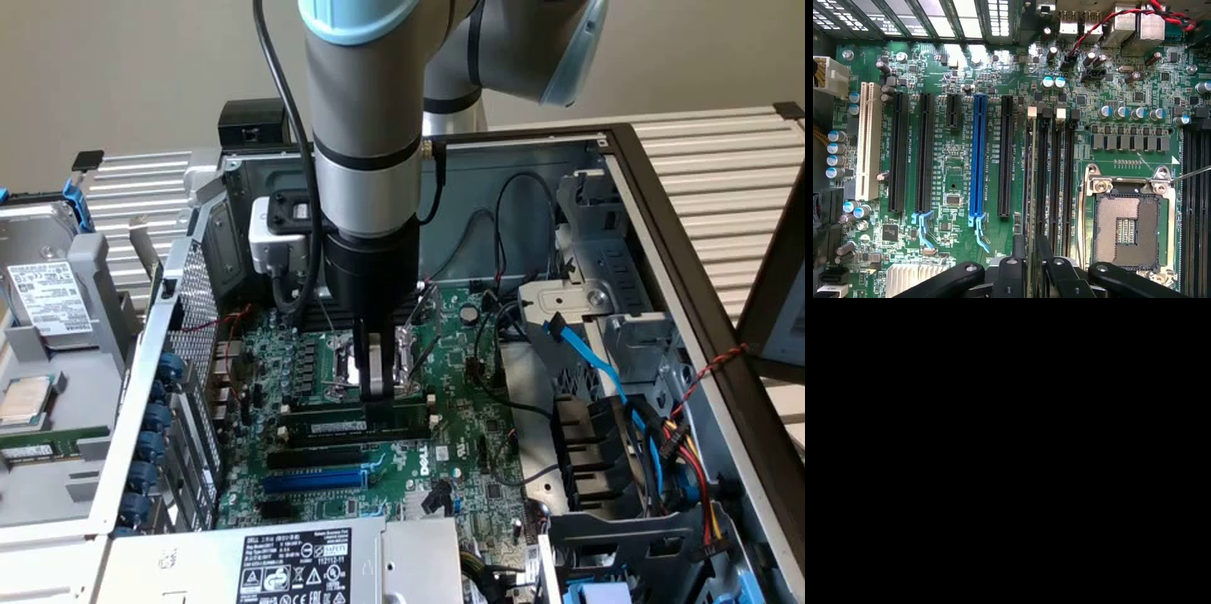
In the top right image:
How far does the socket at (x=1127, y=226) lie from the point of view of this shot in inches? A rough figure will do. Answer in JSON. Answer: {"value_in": 7}
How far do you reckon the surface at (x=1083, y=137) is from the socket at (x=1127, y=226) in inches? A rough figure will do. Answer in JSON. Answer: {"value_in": 3}
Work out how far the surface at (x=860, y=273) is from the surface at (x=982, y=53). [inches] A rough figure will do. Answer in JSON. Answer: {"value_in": 8}
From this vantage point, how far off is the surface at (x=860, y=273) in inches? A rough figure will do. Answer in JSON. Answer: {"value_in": 7}
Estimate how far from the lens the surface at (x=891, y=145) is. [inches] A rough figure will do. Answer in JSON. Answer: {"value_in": 7}
